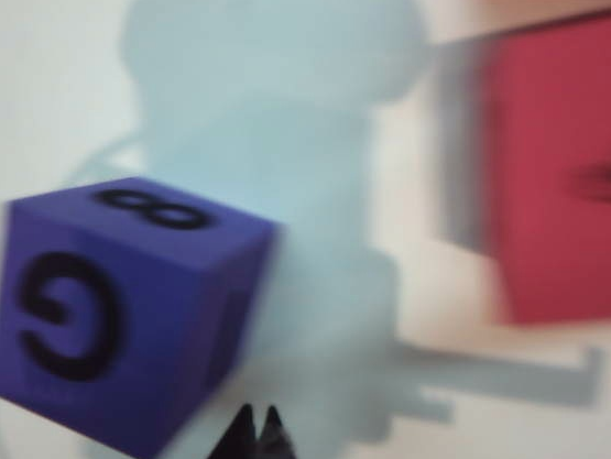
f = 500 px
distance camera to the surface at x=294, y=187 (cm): 14.8
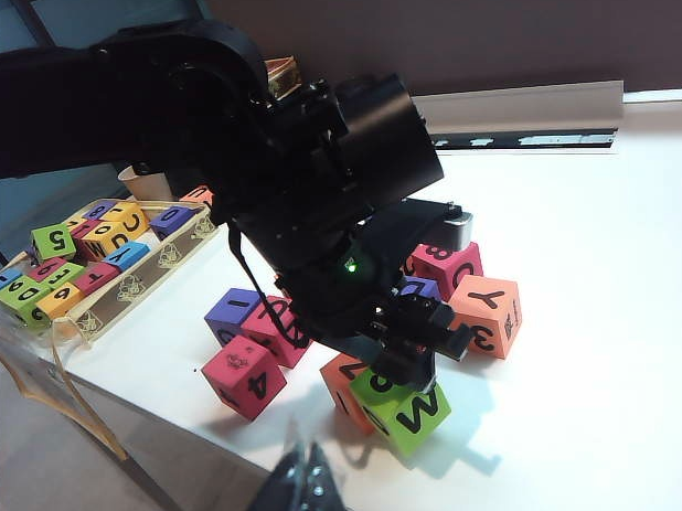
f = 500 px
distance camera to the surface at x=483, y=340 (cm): 44.9
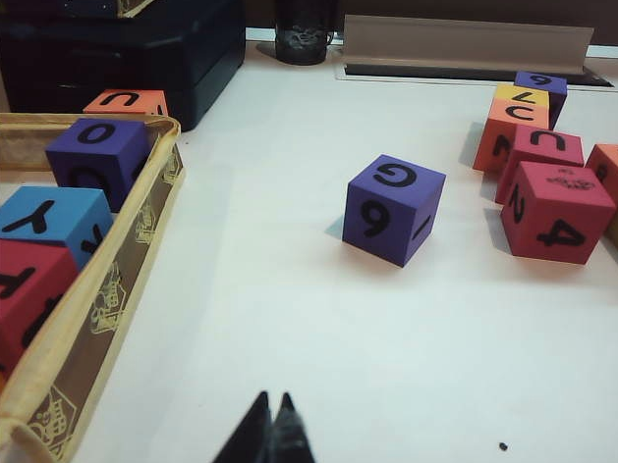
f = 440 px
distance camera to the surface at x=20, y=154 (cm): 36.8
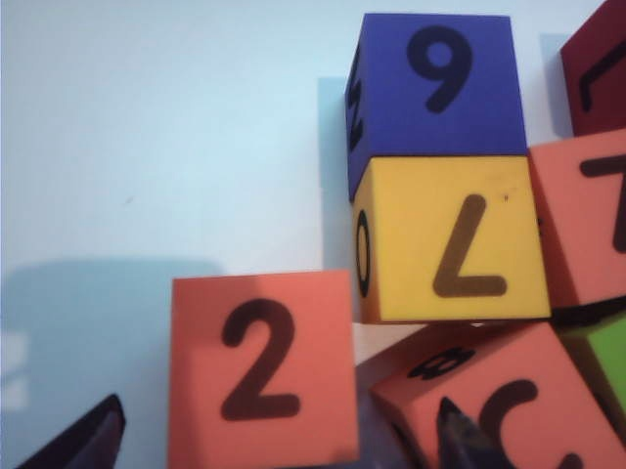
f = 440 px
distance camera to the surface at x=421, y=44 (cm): 14.7
